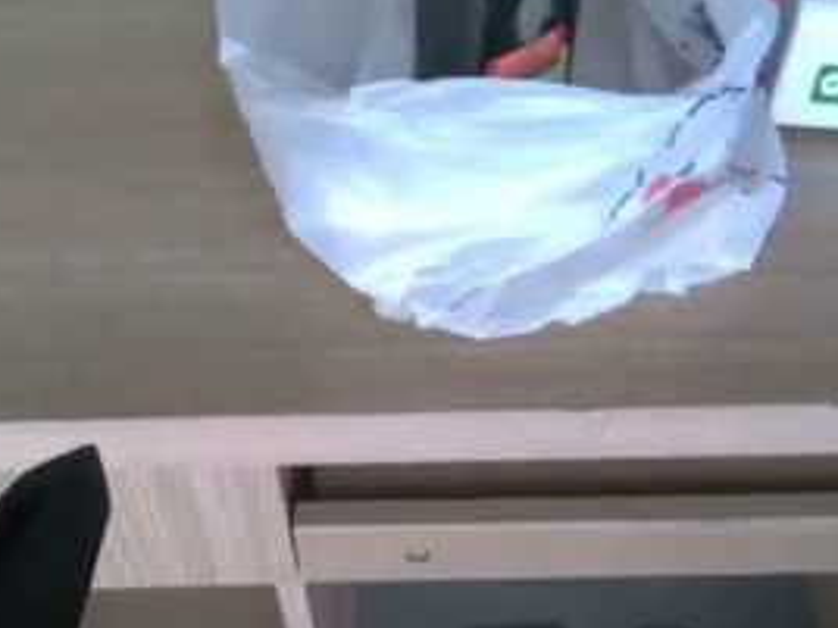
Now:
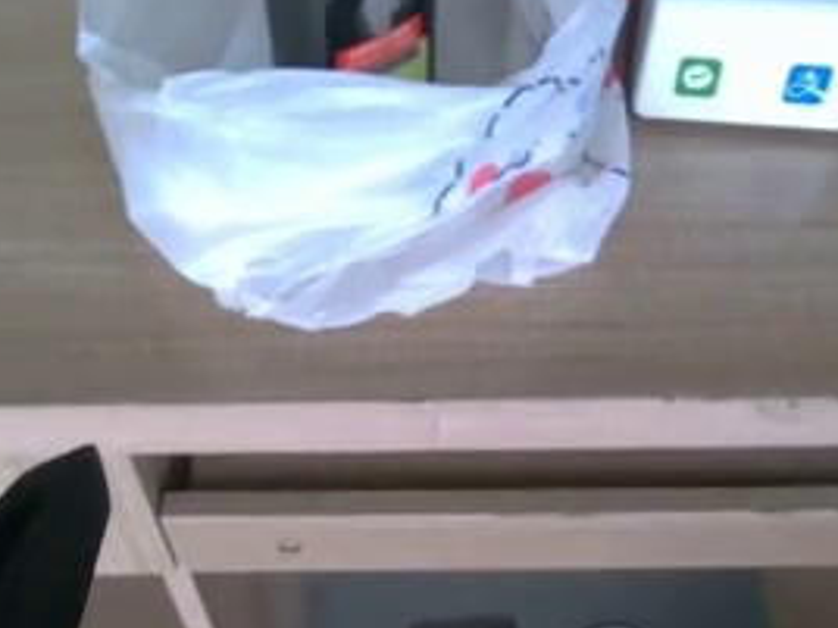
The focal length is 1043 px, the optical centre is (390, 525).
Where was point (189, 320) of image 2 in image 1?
[345, 329]
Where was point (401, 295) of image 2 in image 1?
[574, 304]
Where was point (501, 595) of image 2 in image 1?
[552, 601]
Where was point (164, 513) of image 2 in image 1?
[296, 523]
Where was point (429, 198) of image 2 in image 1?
[606, 207]
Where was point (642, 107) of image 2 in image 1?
[778, 114]
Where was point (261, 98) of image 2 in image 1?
[450, 107]
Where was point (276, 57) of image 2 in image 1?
[421, 66]
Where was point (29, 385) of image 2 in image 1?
[193, 396]
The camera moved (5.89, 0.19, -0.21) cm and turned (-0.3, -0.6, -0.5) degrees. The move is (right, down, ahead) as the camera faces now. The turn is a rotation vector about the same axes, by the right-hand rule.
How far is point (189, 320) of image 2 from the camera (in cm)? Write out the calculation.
In image 1: (345, 329)
Lens distortion: small
Without the rotation = (345, 329) rotated by (0.3, 0.6, 0.5) degrees = (358, 323)
Disparity in x = 358 - 189 = 169 px
Pixels from centre = 358 - 390 = -32 px
Depth = (focal length · move right - pixels from centre · move ahead) / disparity = (1043 · 5.89 - (-32) · (-0.21)) / 169 = (6143.27 - 6.72) / 169 = 6136.55 / 169 = 36.3 cm
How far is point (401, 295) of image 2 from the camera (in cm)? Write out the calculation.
In image 1: (574, 304)
Lens distortion: small
Without the rotation = (574, 304) rotated by (0.3, 0.6, 0.5) degrees = (587, 300)
Disparity in x = 587 - 401 = 186 px
Pixels from centre = 587 - 390 = 197 px
Depth = (focal length · move right - pixels from centre · move ahead) / disparity = (1043 · 5.89 - 197 · (-0.21)) / 186 = (6143.27 - (-41.37)) / 186 = 6184.64 / 186 = 33.3 cm
